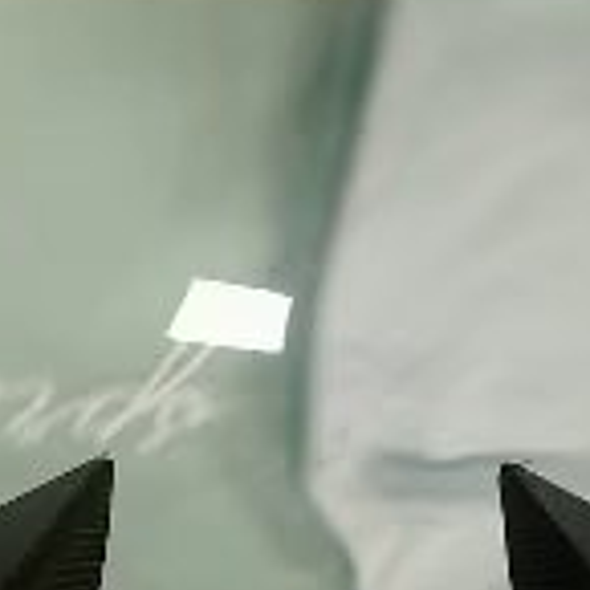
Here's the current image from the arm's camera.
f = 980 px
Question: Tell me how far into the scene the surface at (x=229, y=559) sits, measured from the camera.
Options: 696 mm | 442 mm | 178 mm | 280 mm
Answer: 280 mm

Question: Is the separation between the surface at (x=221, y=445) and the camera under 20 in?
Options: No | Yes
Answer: Yes

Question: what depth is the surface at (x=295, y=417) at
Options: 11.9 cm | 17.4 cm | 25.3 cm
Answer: 25.3 cm

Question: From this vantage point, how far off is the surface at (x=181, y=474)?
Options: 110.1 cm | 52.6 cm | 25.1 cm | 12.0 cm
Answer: 25.1 cm

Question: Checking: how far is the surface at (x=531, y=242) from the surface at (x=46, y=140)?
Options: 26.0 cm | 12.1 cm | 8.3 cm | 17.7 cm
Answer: 12.1 cm

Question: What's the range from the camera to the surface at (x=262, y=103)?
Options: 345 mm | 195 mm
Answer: 195 mm

